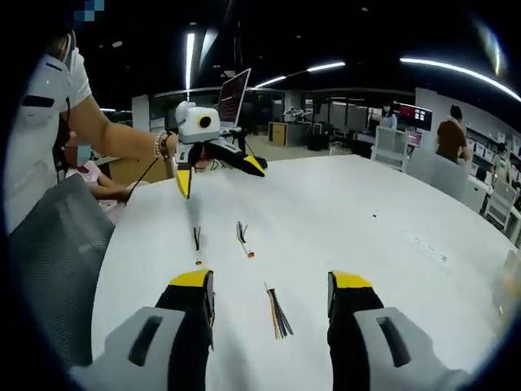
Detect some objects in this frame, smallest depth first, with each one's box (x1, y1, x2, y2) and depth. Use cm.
1. black wire bundle: [267, 288, 293, 339], 15.5 cm
2. beaded bracelet: [154, 130, 167, 158], 30.2 cm
3. black wire bundle: [236, 222, 255, 258], 32.4 cm
4. computer monitor: [217, 68, 251, 127], 62.9 cm
5. white chair: [370, 126, 408, 172], 176.3 cm
6. computer monitor: [368, 117, 380, 134], 396.1 cm
7. wooden cabinet: [269, 122, 287, 146], 497.7 cm

